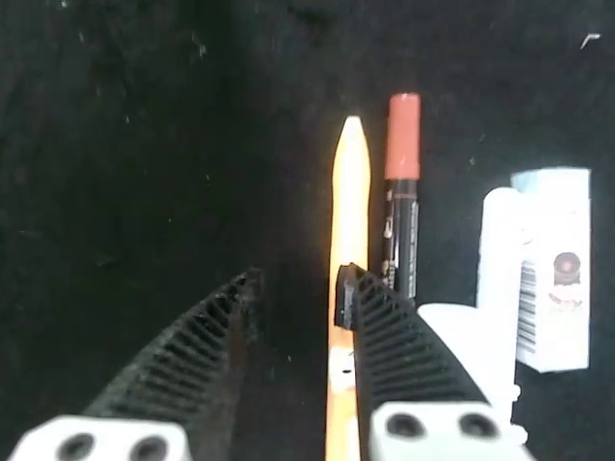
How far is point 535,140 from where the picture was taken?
0.146 metres

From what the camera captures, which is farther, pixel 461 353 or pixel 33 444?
pixel 461 353

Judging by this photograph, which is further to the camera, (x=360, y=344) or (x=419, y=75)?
(x=419, y=75)

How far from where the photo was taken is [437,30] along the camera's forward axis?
0.143m

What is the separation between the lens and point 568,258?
0.135m

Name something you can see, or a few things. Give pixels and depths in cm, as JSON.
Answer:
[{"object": "pointed orange stick", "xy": [349, 191], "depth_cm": 13.4}, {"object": "black worktop", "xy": [114, 144], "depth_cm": 13.3}]

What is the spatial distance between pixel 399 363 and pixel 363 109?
0.267ft

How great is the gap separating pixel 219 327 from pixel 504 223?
0.092m

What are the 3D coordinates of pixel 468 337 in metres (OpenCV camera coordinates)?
(0.047, 0.031, 0.131)

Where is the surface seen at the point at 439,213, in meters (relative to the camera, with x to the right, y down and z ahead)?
(0.043, -0.006, 0.143)

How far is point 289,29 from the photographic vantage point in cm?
13.8

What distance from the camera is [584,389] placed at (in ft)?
0.496

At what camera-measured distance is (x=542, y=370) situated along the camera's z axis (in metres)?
0.136

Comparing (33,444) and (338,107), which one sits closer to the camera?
(33,444)

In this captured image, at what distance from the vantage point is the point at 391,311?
0.110 meters

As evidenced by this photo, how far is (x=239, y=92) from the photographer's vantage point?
0.137m

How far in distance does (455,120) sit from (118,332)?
125mm

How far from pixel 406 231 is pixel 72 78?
0.363 feet
